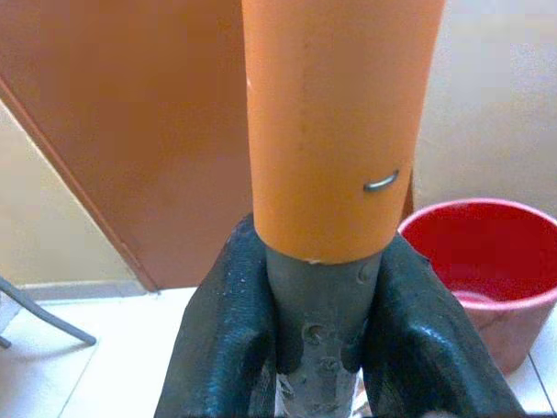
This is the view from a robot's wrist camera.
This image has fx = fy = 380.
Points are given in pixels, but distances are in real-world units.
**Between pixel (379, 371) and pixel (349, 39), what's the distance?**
about 5.5 cm

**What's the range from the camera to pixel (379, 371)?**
about 6.7 cm

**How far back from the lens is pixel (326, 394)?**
about 7.9 cm

